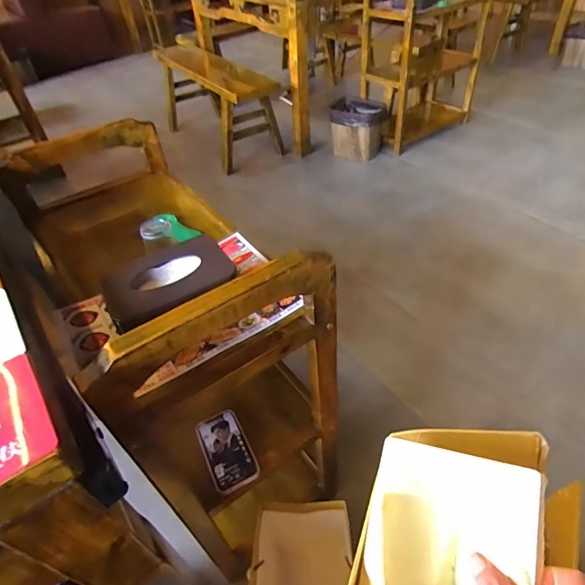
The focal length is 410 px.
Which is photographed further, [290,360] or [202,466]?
[290,360]

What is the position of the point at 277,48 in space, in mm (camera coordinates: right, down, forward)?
(-90, -1496, 2581)

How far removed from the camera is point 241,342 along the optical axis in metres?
0.527

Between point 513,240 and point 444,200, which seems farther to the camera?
point 444,200

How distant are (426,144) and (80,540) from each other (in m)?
2.145

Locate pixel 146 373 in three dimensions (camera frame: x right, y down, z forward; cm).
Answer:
(-14.2, 7.9, 40.6)

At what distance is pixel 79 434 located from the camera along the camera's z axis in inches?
14.87

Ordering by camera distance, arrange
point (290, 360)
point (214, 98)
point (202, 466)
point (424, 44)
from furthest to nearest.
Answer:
1. point (214, 98)
2. point (424, 44)
3. point (290, 360)
4. point (202, 466)

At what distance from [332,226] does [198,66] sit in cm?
134.6

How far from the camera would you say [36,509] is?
0.329m

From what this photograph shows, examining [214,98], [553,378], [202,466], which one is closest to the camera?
[202,466]

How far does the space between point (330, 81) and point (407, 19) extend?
1007 millimetres

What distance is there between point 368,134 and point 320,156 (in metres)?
0.259

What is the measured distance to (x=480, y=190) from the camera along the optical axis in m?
1.795

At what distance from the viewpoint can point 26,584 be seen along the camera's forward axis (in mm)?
379

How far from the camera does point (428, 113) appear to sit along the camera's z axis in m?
2.229

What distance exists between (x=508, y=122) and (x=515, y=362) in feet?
4.965

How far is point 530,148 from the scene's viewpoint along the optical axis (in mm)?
1934

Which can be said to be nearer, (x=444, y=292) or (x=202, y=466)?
(x=202, y=466)

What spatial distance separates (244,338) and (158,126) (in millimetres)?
2027

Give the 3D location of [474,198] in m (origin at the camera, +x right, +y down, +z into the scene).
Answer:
(0.773, -0.400, 1.759)

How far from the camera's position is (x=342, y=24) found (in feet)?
6.546

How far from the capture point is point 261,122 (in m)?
1.954
